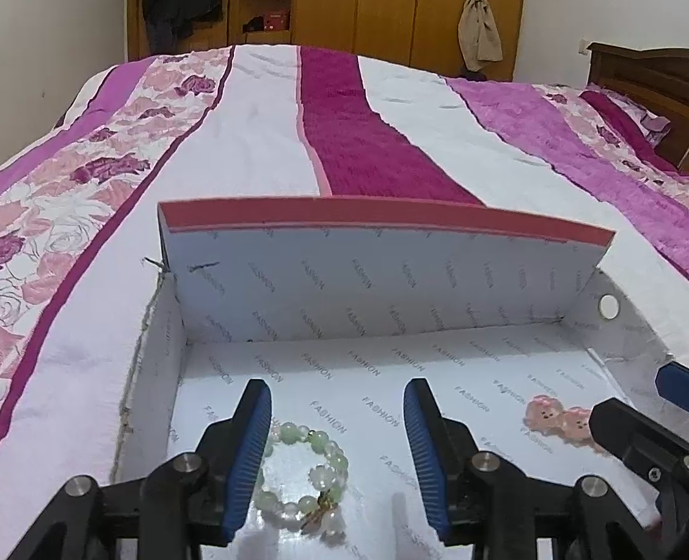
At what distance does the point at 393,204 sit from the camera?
175 millimetres

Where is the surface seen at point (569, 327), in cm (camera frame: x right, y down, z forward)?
(17.0, 3.4, 24.5)

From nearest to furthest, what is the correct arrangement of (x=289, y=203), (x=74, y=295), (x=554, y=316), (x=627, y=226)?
1. (x=289, y=203)
2. (x=74, y=295)
3. (x=554, y=316)
4. (x=627, y=226)

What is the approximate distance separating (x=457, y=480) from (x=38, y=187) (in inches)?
21.48

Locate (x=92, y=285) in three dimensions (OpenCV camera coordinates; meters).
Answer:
(-0.178, 0.002, 0.223)

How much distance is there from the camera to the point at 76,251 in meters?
0.25

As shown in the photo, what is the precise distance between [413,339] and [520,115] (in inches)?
39.14

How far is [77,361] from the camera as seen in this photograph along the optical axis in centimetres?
17.2

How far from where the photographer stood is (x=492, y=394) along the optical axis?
0.626 feet

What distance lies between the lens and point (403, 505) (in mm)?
135

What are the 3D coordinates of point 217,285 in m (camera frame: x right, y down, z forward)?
(-0.064, 0.002, 0.183)

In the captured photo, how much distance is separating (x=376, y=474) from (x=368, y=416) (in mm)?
33

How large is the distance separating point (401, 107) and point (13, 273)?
87.0 cm

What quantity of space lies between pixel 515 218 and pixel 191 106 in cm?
77.1

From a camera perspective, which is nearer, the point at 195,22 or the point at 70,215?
the point at 70,215

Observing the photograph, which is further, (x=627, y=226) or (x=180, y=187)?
(x=627, y=226)

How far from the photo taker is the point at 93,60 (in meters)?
1.84

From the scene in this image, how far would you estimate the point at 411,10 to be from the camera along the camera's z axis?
198.9 centimetres

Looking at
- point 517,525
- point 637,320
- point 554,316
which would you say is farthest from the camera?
point 554,316

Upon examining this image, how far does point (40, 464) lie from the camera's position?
11.9 cm

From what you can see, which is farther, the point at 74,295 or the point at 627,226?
the point at 627,226

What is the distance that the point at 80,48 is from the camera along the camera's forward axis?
1648 mm

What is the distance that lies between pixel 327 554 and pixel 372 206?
0.499 ft
